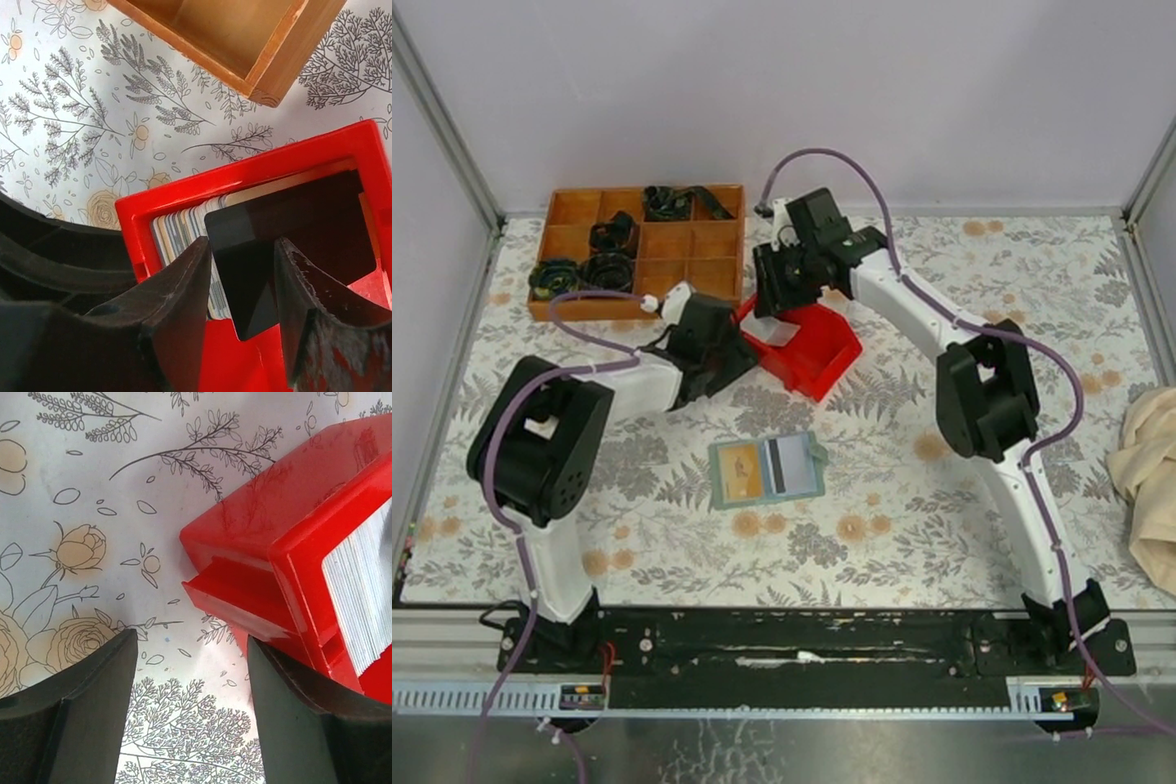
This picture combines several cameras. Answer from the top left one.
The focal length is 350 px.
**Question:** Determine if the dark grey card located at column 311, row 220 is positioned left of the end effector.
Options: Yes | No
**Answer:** No

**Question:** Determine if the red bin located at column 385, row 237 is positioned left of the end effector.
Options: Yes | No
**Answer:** No

